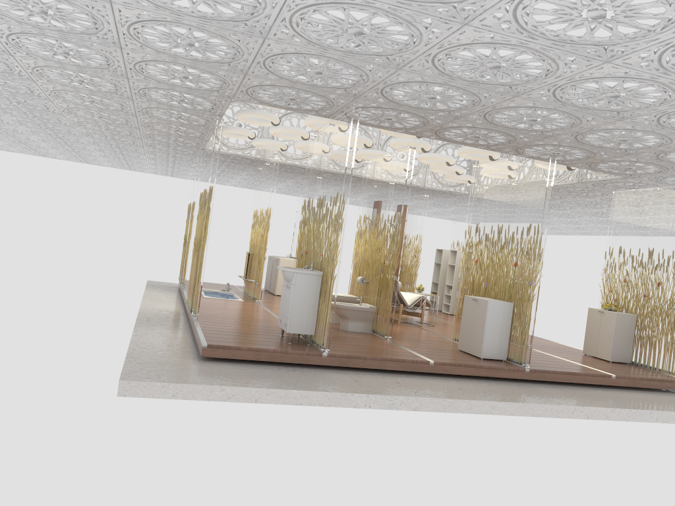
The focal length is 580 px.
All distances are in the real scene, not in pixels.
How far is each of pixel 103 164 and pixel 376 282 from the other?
1225 centimetres

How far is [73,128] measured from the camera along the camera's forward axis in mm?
11317

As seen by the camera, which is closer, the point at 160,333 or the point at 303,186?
the point at 160,333

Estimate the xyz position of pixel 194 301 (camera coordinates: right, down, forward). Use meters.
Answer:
(-1.92, 0.65, 7.88)

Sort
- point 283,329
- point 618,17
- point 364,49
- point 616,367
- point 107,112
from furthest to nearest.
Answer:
point 107,112 → point 616,367 → point 283,329 → point 364,49 → point 618,17

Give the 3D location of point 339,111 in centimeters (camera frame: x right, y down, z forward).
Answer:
(3, -174, 716)

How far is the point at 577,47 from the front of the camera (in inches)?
170

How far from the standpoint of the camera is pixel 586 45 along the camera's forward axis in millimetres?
4239

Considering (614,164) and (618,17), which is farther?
(614,164)

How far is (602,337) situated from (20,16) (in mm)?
8286

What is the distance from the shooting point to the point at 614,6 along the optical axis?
3.64 meters

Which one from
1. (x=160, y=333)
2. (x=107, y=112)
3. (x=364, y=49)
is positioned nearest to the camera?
(x=364, y=49)

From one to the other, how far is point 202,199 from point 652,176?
21.7 feet

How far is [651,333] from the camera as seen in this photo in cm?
826

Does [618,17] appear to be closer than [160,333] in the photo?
Yes

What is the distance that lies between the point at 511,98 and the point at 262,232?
589 cm

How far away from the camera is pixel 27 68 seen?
7039 mm

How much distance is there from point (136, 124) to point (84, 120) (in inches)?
39.4

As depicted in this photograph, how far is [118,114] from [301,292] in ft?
16.3

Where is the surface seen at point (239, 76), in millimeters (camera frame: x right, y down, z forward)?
(-1048, -1894, 6257)

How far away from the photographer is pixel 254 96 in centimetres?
699

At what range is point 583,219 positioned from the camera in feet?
50.9

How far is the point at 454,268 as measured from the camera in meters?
13.6
